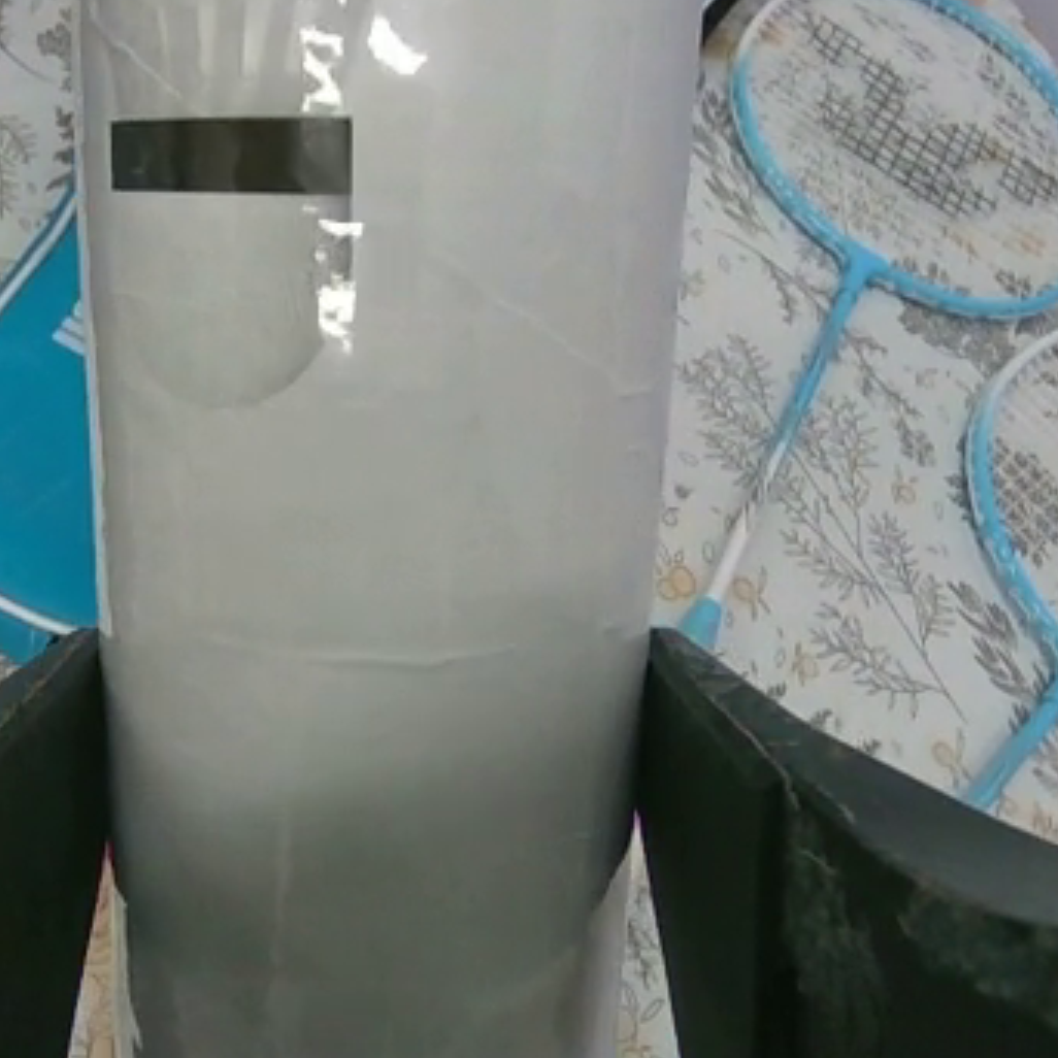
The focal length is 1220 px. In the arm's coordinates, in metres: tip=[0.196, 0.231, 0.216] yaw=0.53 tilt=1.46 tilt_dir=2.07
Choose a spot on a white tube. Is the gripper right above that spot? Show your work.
White tube: at (385, 301)
Going straight down, the gripper lands at: (366, 665)
Gap right in the image ≈ -0.016 m
Gap up in the image ≈ 0.002 m
Image right, in the arm's axes = (cos(yaw), sin(yaw)) = (cos(0.53), sin(0.53)) = (0.863, 0.506)
Image up, in the arm's axes = (-sin(yaw), cos(yaw)) = (-0.506, 0.863)
Move = gap right × image right + gap up × image up = -0.016 × (0.863, 0.506) + 0.002 × (-0.506, 0.863) = (-0.015, -0.006) m
Target = tip + move = (0.196, 0.231) + (-0.015, -0.006) = (0.181, 0.225) m
Distance to move = √((-0.015)² + (-0.006)²) = 0.016 m
Lined up (within 0.02 m)? 0.016 < 0.02, so yes
